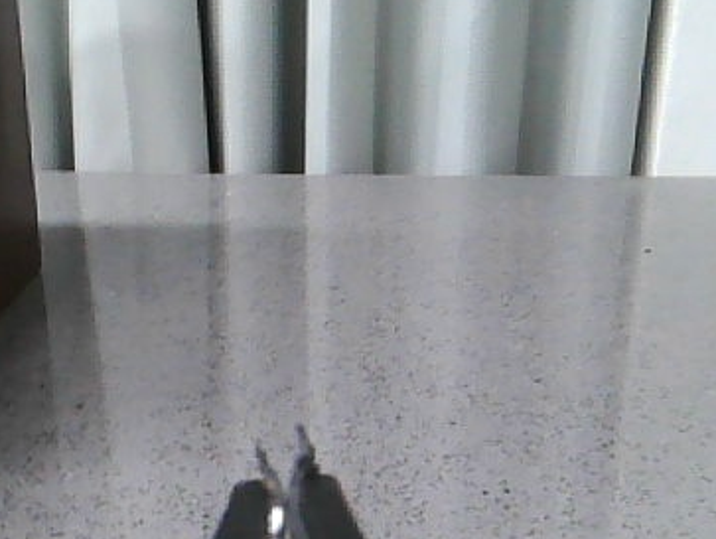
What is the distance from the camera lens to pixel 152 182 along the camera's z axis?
0.73 metres

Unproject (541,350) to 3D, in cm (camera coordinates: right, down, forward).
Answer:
(8.3, 3.7, 44.6)

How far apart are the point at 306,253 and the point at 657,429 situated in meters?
0.25

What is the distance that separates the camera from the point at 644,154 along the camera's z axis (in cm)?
76.1

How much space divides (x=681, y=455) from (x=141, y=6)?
0.51 m

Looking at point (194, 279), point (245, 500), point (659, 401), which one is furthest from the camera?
point (194, 279)

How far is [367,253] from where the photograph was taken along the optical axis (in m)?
0.57

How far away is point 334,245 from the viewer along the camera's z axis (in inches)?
23.26

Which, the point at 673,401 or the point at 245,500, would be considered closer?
the point at 245,500

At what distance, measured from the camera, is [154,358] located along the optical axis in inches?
16.69

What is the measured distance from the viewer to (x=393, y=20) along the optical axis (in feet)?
2.43

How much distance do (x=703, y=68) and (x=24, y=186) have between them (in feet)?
1.61

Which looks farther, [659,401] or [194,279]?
[194,279]

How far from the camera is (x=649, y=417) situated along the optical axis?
385mm

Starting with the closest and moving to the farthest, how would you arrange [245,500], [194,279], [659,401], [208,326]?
[245,500] → [659,401] → [208,326] → [194,279]

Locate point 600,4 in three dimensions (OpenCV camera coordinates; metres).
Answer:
(0.173, -0.190, 0.716)

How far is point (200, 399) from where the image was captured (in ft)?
1.27

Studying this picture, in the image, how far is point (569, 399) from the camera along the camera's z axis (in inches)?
15.67

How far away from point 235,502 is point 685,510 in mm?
256

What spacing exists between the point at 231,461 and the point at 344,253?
247 millimetres

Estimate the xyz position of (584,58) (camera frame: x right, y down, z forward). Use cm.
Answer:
(16.7, -15.6, 73.4)

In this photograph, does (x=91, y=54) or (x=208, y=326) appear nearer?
(x=208, y=326)

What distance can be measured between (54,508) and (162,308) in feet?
0.59
